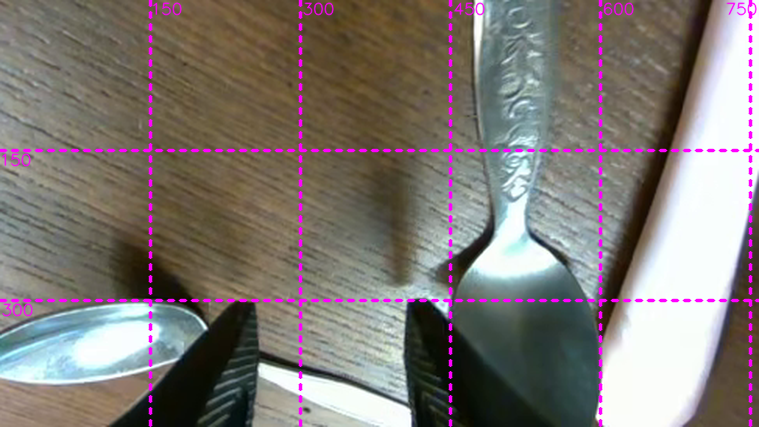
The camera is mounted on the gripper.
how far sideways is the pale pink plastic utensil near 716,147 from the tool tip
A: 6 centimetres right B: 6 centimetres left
A
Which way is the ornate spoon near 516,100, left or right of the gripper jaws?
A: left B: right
B
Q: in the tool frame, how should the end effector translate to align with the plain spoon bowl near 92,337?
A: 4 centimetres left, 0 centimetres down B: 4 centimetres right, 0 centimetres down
A
